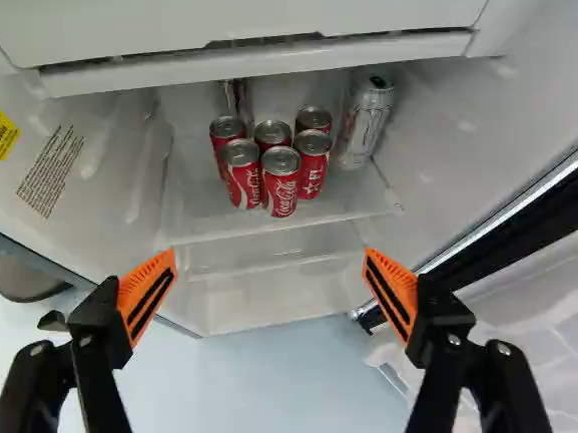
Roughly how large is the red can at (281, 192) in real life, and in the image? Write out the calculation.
Real size ≈ 10.6 cm
Edges: (281, 146), (281, 217)
Size in the image = 217 - 146 = 71 px
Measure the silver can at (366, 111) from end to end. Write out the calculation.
Real size ≈ 15.0 cm
Edges: (349, 168), (378, 74)
Size in the image = sqrt((378 - 349)^2 + (168 - 74)^2) = 98 px
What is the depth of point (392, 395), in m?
0.546
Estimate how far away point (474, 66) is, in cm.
23.3
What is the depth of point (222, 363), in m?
0.594
